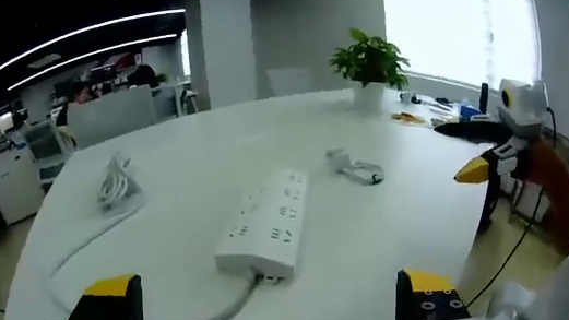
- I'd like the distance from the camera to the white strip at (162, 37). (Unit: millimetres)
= 4371
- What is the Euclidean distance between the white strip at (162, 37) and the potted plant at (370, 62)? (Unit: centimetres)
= 522.0
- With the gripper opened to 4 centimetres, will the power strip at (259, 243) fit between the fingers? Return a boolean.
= False
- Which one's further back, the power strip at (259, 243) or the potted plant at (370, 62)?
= potted plant
